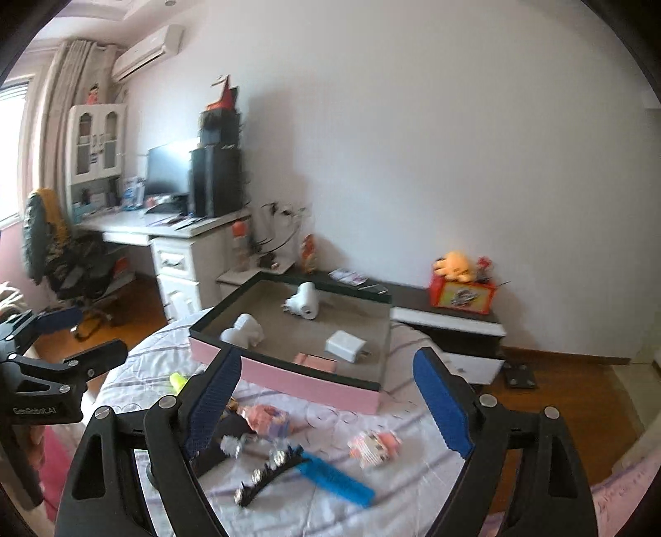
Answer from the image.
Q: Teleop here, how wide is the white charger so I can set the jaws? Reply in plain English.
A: The width across the white charger works out to 5.6cm.
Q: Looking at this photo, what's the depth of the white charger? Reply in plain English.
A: Along the camera's viewing axis, the white charger is 37.4cm out.
